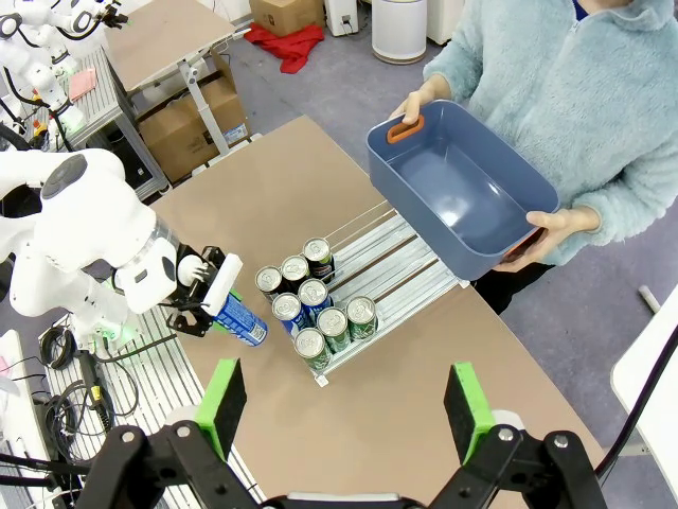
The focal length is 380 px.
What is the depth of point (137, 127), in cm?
190.0
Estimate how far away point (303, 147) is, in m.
1.01
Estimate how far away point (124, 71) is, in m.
1.51
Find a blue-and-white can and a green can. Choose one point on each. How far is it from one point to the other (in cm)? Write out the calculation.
Blue-and-white can: pixel (238, 320), depth ≈ 58.9 cm
Green can: pixel (309, 344), depth ≈ 62.6 cm
Gap across the image ≈ 11.9 cm
Depth gap = 62.6 - 58.9 = 3.7 cm
Distance = sqrt(gap across the image^2 + depth gap^2) = sqrt(11.9^2 + 3.7^2) = 12.5 cm
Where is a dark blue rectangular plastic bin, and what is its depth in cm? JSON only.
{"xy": [464, 190], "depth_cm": 63.1}
